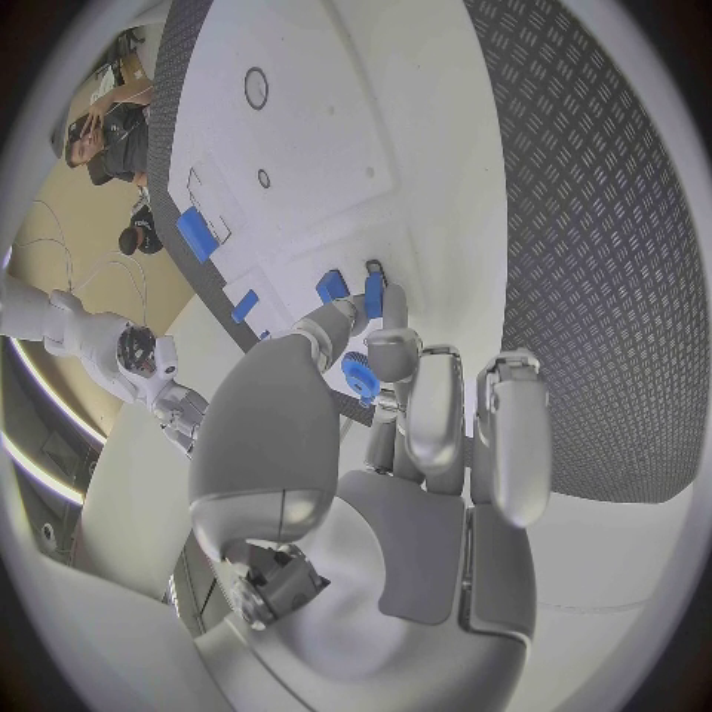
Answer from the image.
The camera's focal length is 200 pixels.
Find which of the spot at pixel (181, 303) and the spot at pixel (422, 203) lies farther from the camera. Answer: the spot at pixel (181, 303)
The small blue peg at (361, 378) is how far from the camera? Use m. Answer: about 0.217 metres
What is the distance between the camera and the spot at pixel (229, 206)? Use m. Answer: about 0.142 metres
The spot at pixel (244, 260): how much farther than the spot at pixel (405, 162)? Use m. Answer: about 0.136 metres
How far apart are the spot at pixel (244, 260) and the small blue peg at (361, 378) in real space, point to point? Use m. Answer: about 0.183 metres
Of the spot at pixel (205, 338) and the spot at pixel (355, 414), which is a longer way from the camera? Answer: the spot at pixel (205, 338)
